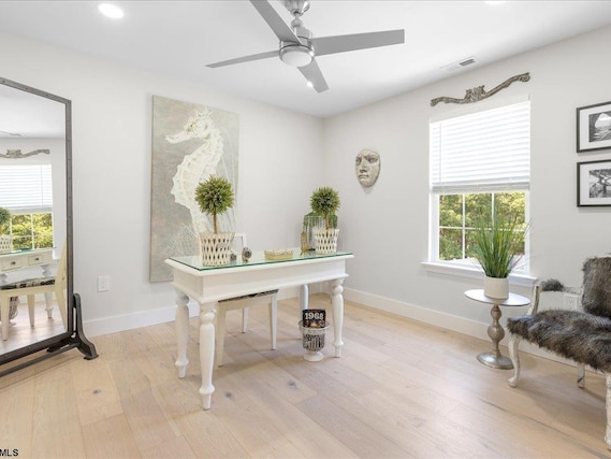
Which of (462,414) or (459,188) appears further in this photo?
(459,188)

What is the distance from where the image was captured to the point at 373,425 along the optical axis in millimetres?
1646

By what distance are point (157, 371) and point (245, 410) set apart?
83cm

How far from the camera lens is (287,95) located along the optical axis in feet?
11.8

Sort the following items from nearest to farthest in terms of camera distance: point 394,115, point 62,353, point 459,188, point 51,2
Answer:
point 51,2 → point 62,353 → point 459,188 → point 394,115

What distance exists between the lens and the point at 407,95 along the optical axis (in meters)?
3.40

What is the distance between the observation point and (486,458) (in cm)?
141

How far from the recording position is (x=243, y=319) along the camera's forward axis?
2.96 meters

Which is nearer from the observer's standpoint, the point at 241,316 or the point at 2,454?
the point at 2,454

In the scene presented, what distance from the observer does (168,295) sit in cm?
326

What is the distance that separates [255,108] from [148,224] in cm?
183

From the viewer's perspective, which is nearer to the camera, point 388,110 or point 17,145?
point 17,145

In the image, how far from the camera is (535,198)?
2.49 meters

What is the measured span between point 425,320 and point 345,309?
93 centimetres

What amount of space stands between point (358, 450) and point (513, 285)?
6.57ft

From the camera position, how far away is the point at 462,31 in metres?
2.25

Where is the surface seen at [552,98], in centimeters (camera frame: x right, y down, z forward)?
(193, -102, 238)

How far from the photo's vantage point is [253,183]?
3826mm

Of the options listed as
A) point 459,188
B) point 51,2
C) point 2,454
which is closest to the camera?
point 2,454

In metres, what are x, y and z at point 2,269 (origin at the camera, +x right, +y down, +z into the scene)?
(-2.00, 0.26, 2.10)

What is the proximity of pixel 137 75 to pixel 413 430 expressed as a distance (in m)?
3.58

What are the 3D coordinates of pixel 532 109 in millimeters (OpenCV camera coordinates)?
(1847, -979, 2493)

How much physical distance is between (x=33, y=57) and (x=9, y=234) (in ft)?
4.87
